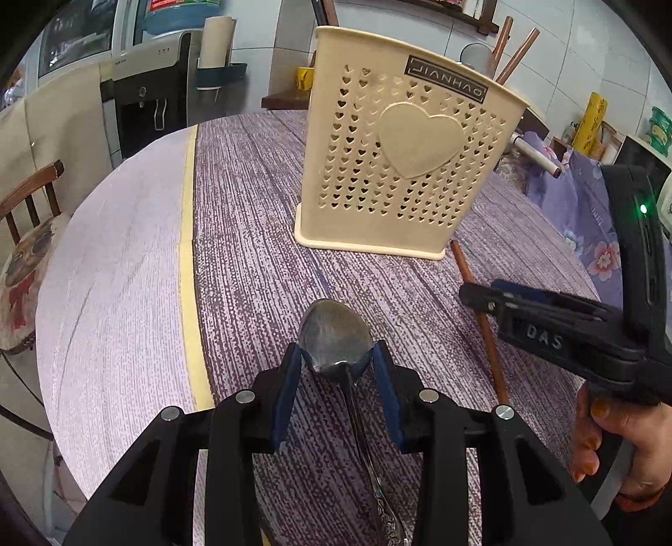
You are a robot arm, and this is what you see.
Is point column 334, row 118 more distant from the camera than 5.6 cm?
yes
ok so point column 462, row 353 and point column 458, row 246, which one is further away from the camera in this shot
point column 458, row 246
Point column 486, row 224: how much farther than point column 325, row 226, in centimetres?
approx. 10.0 cm
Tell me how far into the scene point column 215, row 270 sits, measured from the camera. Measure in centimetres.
approx. 16.3 cm
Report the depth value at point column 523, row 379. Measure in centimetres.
approx. 14.4 cm
